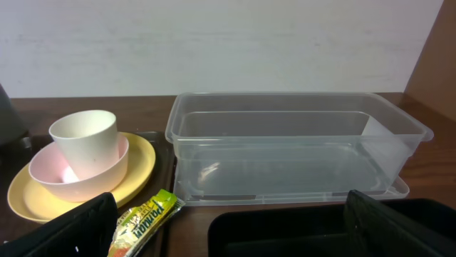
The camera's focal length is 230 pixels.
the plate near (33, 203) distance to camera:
28.6 centimetres.
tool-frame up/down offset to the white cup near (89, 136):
Down 5.5 centimetres.
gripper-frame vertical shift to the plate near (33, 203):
Down 13.5 centimetres.
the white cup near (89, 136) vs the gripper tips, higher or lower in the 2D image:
Higher.
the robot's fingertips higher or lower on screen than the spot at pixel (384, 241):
Higher.
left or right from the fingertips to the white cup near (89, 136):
Left.
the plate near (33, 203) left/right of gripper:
Left.
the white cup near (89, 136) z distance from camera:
27.8 centimetres.
